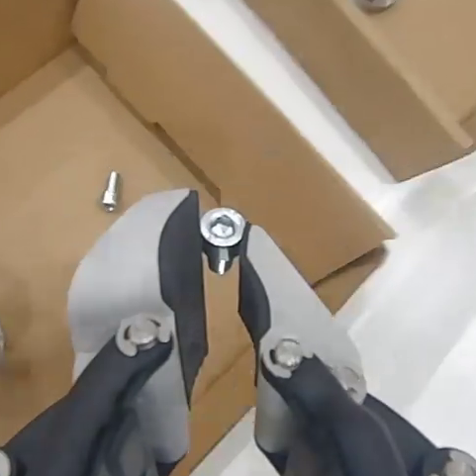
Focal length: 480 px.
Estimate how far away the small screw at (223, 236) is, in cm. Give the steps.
Physical size ≈ 1.9 cm
Opposite edges: (223, 207), (223, 274)
Size in pixels = 274 − 207 = 67 px
Depth = focal length × physical size ÷ size in pixels = 480 × 1.9 ÷ 67 = 13.6 cm
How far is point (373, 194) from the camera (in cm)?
31.4
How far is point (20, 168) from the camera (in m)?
0.27
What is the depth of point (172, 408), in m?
0.09
